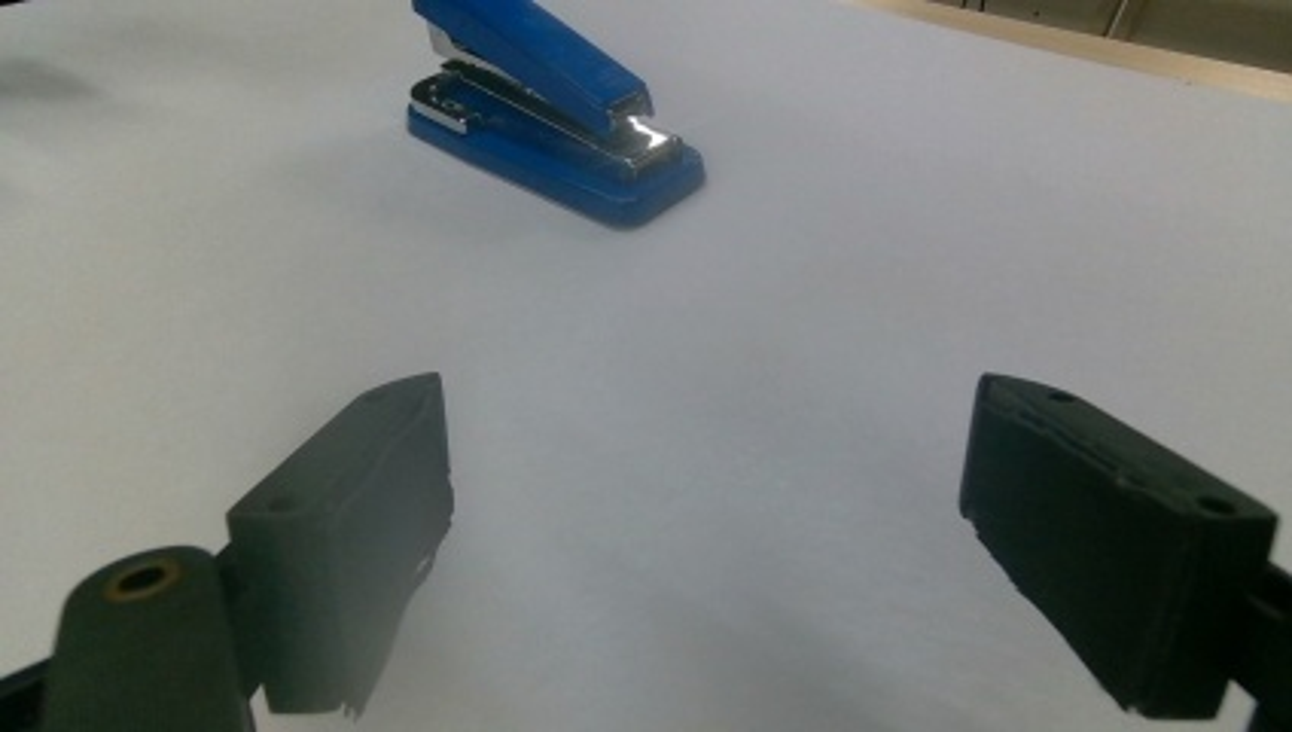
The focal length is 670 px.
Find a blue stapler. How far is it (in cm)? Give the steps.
Pixel: (531, 105)
Edge pixels: (518, 180), (582, 39)
Span in the image = √((582 - 518)² + (180 - 39)²) = 155 px
Real span ≈ 5.5 cm
Depth = focal length × real span / span in the image = 670 × 5.5 / 155 = 23.8 cm
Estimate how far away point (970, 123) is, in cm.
27.9
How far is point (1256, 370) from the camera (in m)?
0.179
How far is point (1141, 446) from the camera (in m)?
0.073
